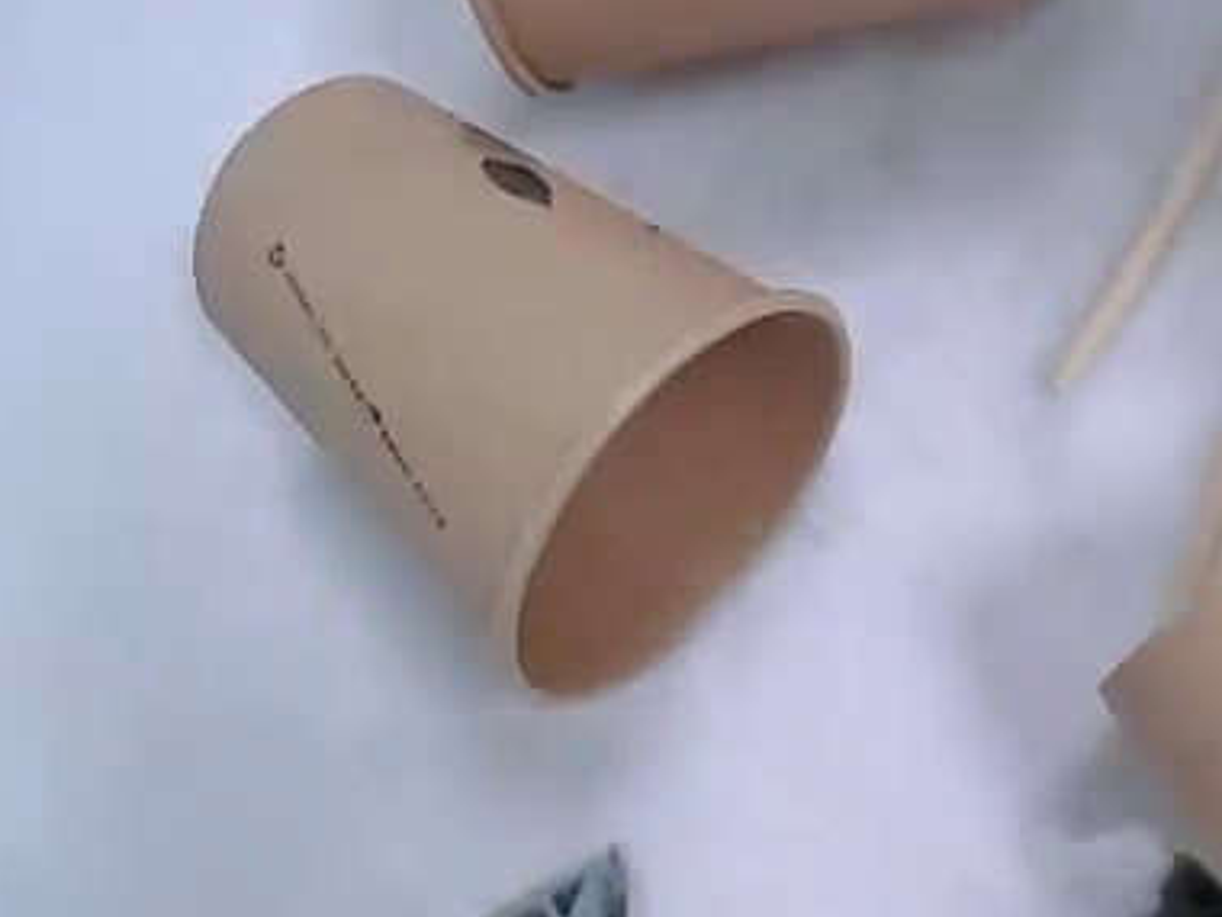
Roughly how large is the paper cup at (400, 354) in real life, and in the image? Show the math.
Real size ≈ 10.3 cm
Edges: (196, 250), (766, 540)
Size in the image = √((766 − 196)² + (540 − 250)²) = 640 px
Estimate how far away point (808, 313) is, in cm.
20.3
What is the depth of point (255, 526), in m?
0.287
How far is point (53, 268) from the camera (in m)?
0.298
